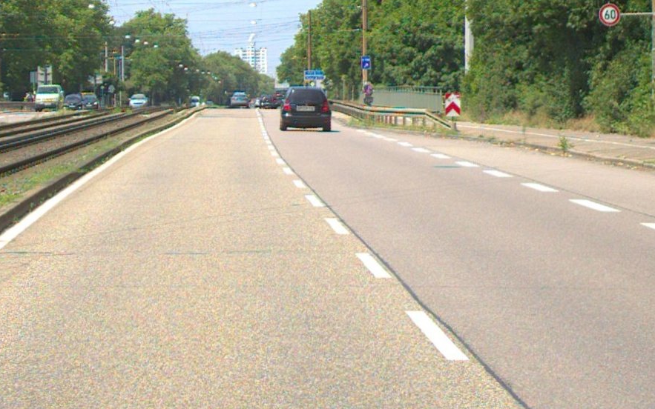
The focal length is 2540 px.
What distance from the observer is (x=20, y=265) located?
820 inches

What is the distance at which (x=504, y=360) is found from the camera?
46.5 ft

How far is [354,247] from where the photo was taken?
23502 mm

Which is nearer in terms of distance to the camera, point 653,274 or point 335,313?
point 335,313

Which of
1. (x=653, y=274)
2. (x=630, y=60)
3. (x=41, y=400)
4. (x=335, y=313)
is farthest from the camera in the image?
(x=630, y=60)

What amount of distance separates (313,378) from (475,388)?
2.83 ft

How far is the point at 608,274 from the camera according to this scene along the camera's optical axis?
20.6 m

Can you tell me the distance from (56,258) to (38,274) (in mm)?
1860

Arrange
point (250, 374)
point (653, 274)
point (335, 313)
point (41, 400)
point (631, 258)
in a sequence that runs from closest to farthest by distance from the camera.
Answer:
1. point (41, 400)
2. point (250, 374)
3. point (335, 313)
4. point (653, 274)
5. point (631, 258)

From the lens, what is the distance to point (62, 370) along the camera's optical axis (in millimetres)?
13451

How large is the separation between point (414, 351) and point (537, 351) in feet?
2.35

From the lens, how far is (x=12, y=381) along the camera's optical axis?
13.0 meters

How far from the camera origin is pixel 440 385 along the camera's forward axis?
510 inches

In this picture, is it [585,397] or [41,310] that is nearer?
[585,397]

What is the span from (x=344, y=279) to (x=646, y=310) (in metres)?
3.01

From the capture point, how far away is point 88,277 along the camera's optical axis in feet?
64.7

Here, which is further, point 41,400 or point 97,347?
point 97,347

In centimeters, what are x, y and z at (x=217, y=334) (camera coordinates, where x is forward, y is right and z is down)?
(1548, -67, 79)

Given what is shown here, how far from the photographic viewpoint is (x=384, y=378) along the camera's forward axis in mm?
13212

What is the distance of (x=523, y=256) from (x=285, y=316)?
6.35 m

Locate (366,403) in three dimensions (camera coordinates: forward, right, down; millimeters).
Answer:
(12283, 189, 950)

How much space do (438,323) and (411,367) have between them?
2433 mm

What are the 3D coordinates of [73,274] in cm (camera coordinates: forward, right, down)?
(2002, -200, 55)
